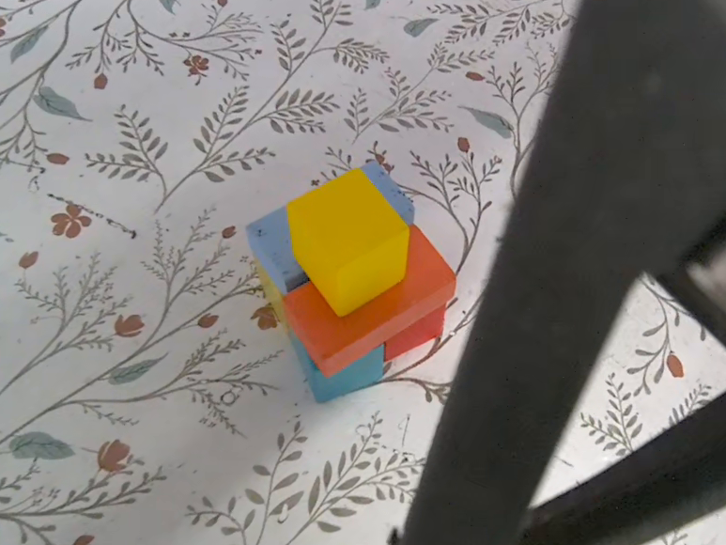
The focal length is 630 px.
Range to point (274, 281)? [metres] Depth: 0.252 metres.
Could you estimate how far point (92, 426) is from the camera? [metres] The depth is 0.261 metres.
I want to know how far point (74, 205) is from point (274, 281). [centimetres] Somewhere around 12.1 centimetres.
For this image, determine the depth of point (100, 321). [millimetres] Depth: 286 millimetres.
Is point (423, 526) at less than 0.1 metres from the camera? Yes
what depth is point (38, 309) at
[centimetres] Close to 29.0 centimetres.
